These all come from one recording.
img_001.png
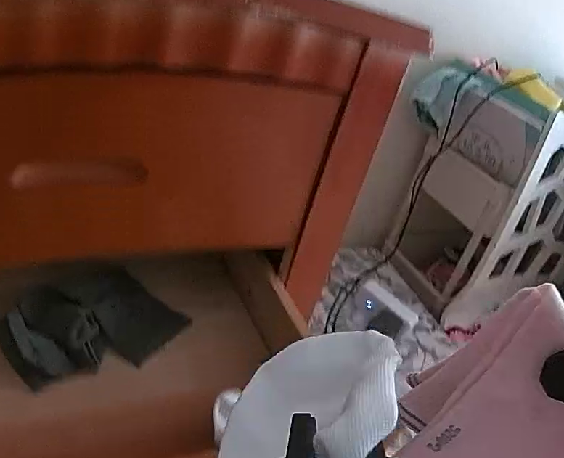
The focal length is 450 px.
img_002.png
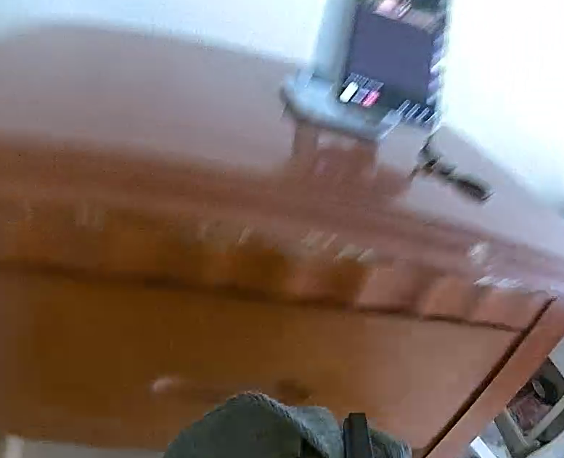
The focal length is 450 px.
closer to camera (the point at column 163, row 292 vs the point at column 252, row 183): the point at column 252, row 183
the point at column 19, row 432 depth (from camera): 24.6 centimetres
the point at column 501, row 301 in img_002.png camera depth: 25.4 centimetres
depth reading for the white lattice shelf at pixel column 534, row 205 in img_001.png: 72.3 centimetres
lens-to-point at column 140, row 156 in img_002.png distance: 15.5 centimetres
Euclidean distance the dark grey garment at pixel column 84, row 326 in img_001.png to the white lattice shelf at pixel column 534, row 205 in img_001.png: 74.3 centimetres
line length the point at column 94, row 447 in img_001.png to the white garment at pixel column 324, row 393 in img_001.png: 26.1 centimetres
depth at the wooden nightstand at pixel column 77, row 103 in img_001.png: 25.8 centimetres
